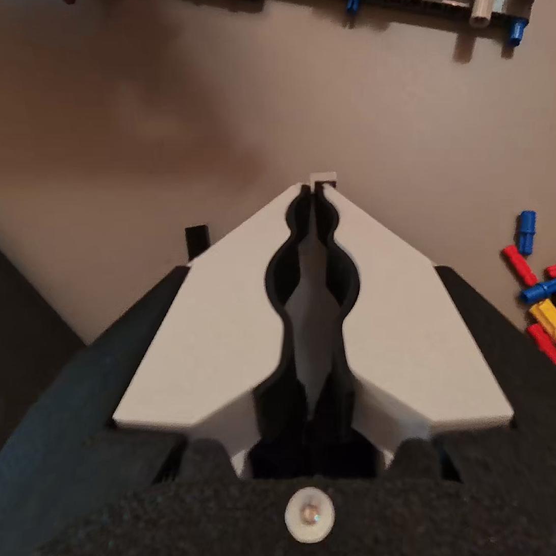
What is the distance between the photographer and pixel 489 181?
0.14 meters

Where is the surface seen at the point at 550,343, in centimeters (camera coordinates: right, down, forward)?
(9.4, 2.1, 13.5)

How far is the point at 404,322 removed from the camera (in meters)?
0.08

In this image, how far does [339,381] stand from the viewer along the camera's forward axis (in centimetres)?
7.7

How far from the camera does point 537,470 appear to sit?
58mm

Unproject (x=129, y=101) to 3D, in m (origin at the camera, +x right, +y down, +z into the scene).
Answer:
(-0.059, -0.074, 0.167)

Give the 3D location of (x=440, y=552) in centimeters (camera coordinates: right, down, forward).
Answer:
(1.9, 3.0, 4.9)

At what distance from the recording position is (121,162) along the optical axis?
0.547 feet

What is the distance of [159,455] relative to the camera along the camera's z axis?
2.56 inches

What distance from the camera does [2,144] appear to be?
0.17 metres

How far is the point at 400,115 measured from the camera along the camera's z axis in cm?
15.0

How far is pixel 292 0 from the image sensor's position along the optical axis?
0.16 meters
